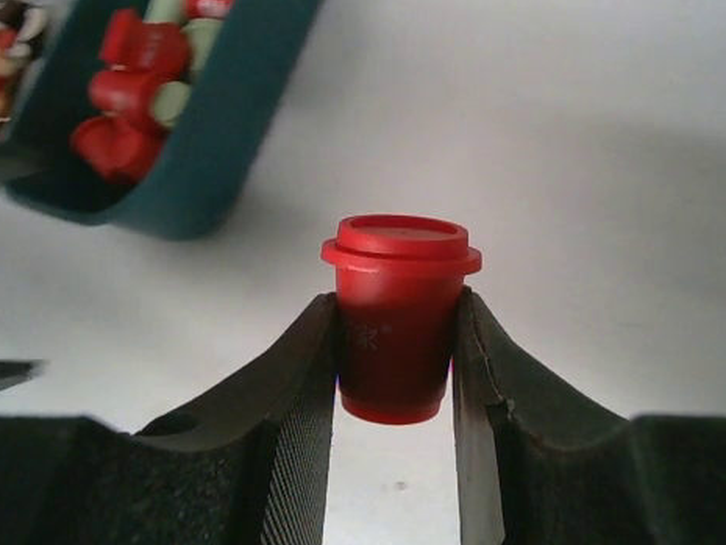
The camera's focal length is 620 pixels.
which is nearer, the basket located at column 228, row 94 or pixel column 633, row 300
Pixel column 633, row 300

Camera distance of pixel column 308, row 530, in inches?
3.5 inches

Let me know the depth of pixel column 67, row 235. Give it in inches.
17.4 inches

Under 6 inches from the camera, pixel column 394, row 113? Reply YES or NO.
NO

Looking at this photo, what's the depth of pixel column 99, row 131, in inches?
15.8 inches

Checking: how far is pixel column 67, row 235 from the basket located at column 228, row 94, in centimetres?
19.1 centimetres

